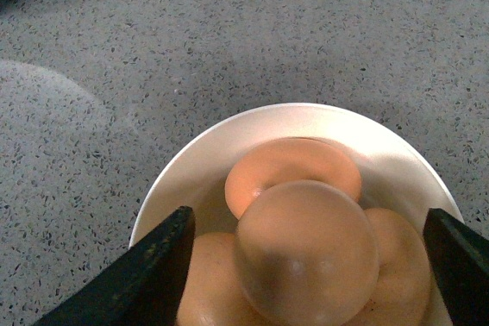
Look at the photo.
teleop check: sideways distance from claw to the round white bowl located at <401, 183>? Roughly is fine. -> right: 41 mm
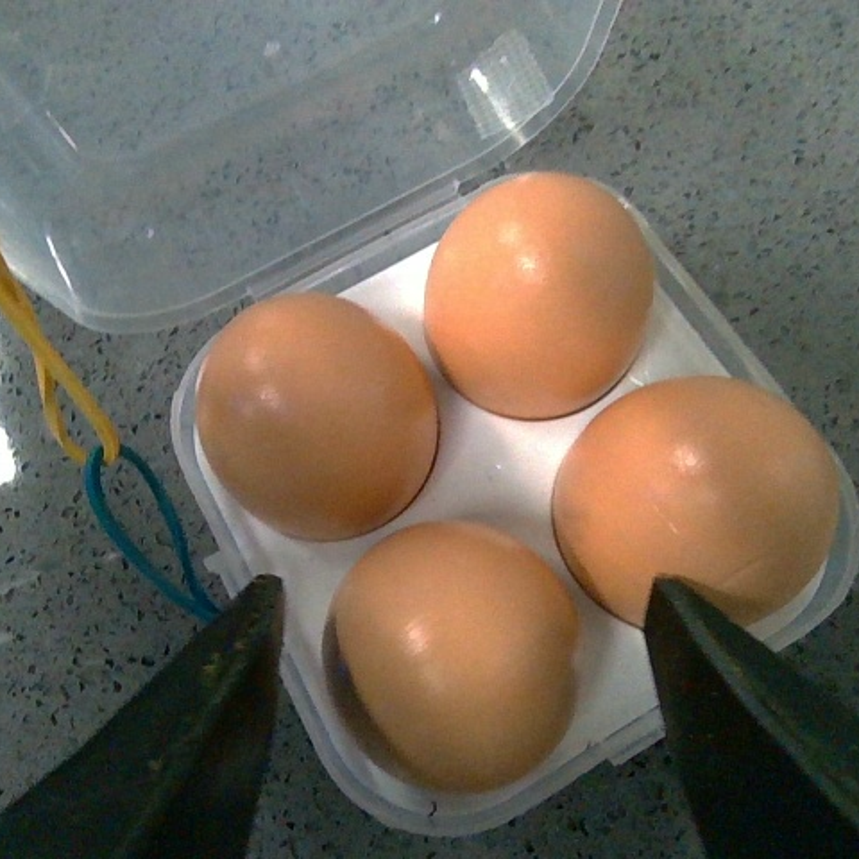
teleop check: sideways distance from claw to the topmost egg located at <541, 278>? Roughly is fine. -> right: 15 mm
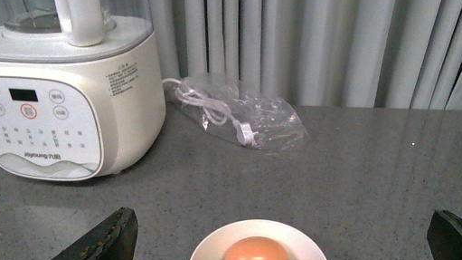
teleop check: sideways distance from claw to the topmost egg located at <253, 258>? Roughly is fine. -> left: 3 mm
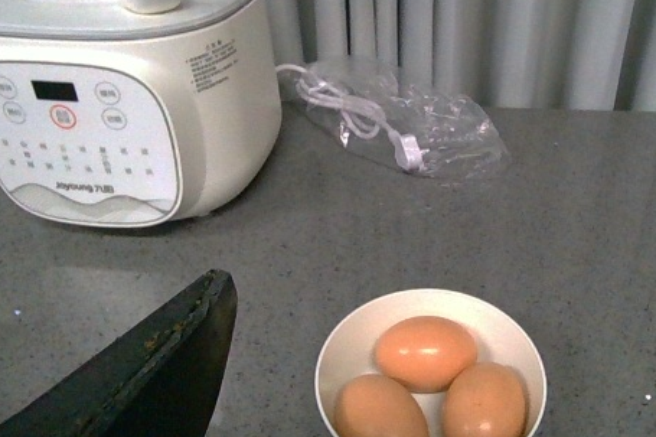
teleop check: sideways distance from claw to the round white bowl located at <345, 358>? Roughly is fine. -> left: 45 mm
